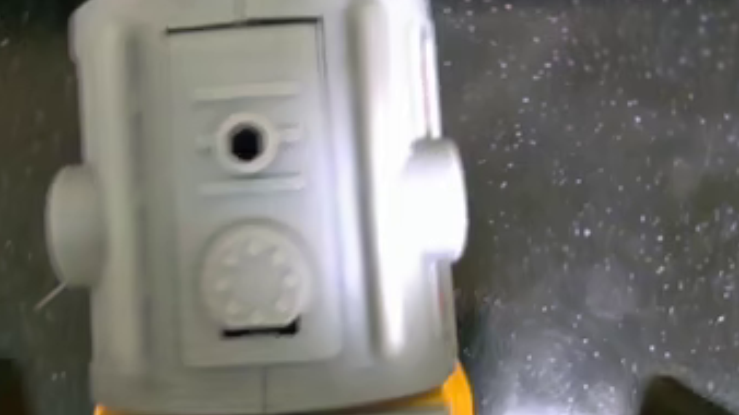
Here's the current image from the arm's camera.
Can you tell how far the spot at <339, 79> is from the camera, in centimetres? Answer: 8 cm.
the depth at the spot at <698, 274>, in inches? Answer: 6 in.
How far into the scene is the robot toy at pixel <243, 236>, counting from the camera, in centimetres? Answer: 7 cm.
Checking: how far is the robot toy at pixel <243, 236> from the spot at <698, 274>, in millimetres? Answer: 115 mm.
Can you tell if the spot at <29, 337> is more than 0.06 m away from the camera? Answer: Yes.
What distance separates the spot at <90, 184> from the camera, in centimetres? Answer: 8 cm.
